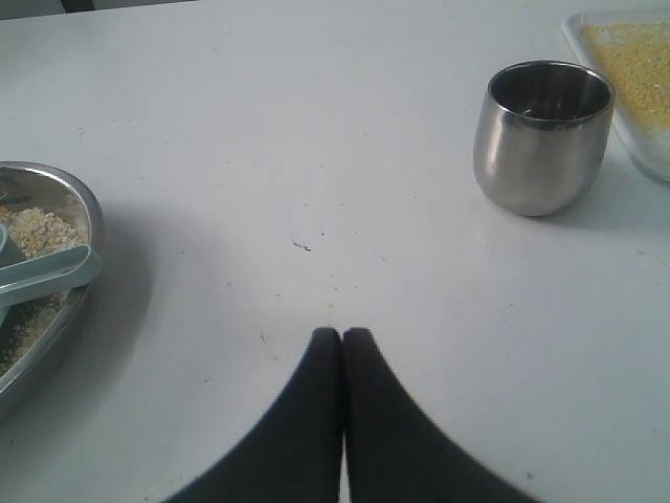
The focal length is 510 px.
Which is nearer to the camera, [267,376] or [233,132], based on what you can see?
[267,376]

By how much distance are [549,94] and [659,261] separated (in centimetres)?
11.7

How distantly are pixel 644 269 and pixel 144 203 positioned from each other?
1.061 feet

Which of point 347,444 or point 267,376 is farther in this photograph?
point 267,376

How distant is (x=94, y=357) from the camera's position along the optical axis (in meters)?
0.279

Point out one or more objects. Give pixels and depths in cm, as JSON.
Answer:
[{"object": "steel cup", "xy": [539, 141], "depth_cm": 28.1}, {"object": "pale scoop", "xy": [47, 275], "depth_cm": 26.7}, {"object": "metal dish", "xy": [89, 215], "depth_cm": 30.1}]

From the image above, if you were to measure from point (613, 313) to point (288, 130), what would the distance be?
0.892 ft

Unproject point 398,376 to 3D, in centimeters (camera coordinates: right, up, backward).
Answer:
(3.2, -7.3, -25.5)

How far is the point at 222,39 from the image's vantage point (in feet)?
1.854

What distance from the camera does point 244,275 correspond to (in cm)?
31.4

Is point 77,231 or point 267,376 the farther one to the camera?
point 77,231

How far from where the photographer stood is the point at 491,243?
316 millimetres

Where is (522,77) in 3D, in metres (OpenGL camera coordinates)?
(0.117, 0.093, -0.320)

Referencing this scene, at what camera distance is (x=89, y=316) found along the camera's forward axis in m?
0.300

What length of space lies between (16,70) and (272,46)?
0.275 m

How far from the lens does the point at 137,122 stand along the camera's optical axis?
0.457 meters

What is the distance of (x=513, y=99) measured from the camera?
327mm

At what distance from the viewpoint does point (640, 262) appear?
296 millimetres
